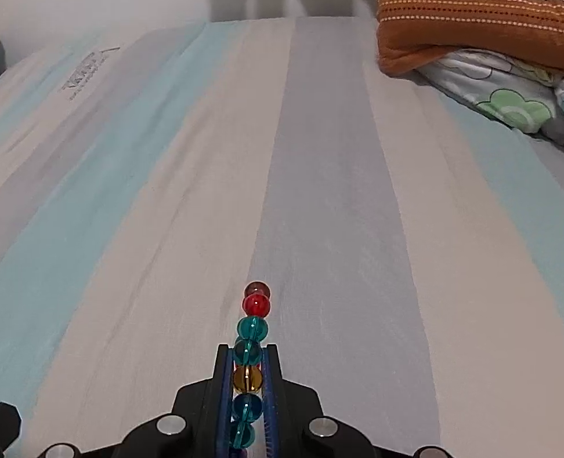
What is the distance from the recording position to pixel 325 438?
0.067m

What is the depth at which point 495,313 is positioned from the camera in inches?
10.57

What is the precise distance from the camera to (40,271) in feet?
1.027

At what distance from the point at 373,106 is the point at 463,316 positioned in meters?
0.403

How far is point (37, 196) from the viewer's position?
0.420 m

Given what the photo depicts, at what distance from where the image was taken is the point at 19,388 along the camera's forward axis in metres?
0.216

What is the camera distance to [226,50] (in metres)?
0.761

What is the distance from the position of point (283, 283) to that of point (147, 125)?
0.387 metres

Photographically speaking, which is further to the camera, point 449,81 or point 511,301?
point 449,81

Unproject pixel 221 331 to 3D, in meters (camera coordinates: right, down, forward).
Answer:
(-0.046, 0.079, 0.264)

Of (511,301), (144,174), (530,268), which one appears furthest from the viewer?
(144,174)

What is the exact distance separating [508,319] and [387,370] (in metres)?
0.129

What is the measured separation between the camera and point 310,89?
60.2 cm

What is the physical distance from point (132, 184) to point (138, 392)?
10.77 inches

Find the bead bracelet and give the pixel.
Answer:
(250, 350)

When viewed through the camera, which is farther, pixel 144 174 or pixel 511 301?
pixel 144 174

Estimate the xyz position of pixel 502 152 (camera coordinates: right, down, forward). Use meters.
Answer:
(0.351, -0.131, 0.483)

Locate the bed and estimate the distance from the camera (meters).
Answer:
(357,182), 0.408 meters

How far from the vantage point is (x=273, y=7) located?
0.926 meters
